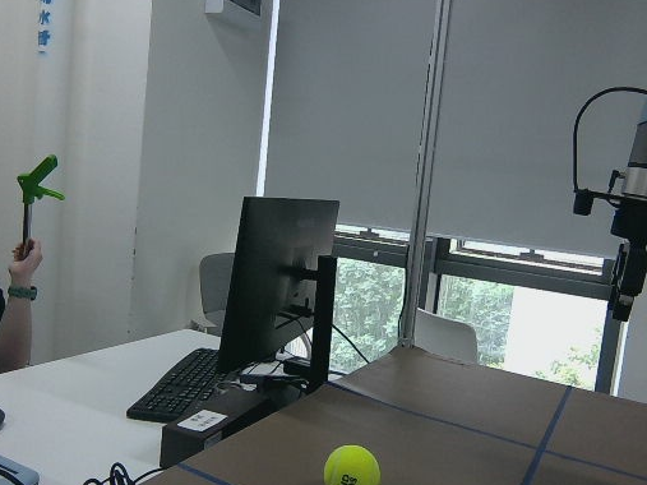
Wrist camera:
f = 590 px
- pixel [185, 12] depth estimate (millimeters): 2474
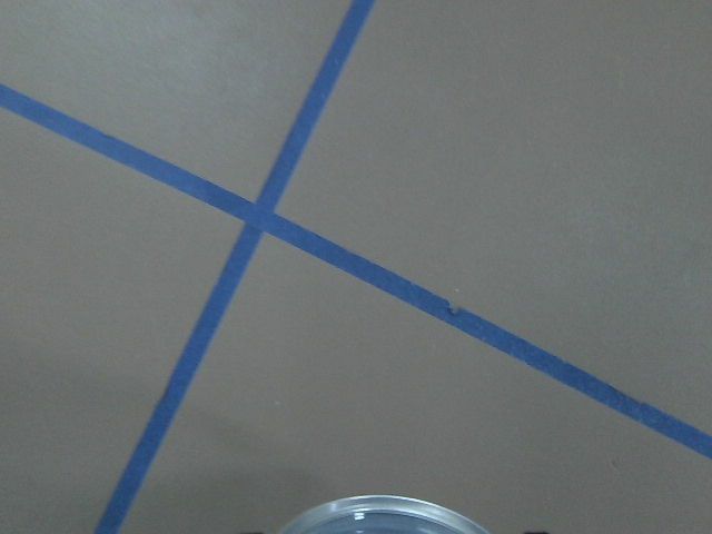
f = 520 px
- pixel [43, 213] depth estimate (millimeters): 285
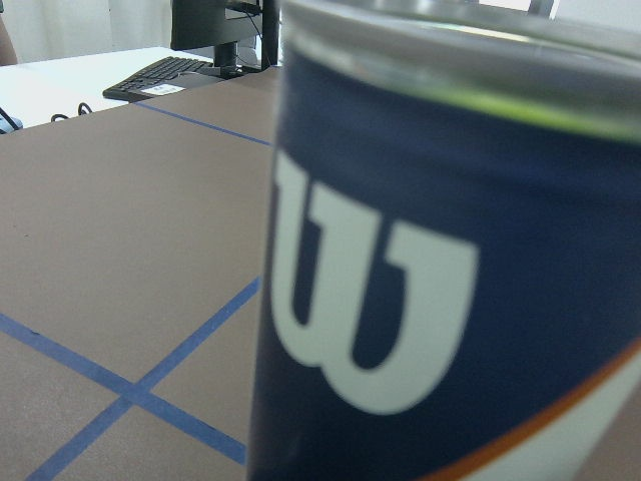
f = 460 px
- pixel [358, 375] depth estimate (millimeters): 151
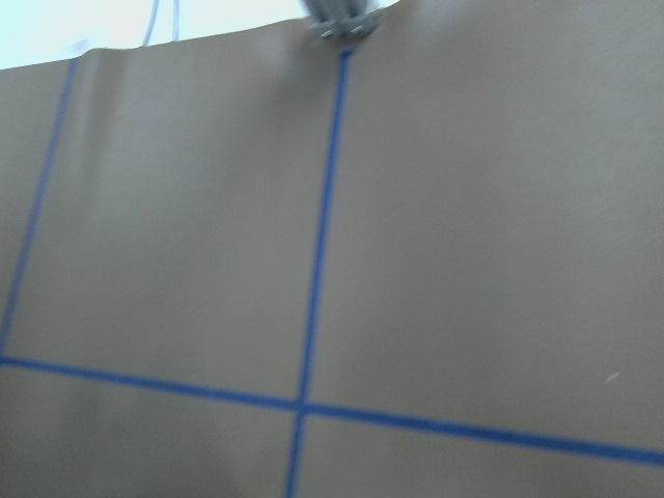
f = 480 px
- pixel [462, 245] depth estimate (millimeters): 419
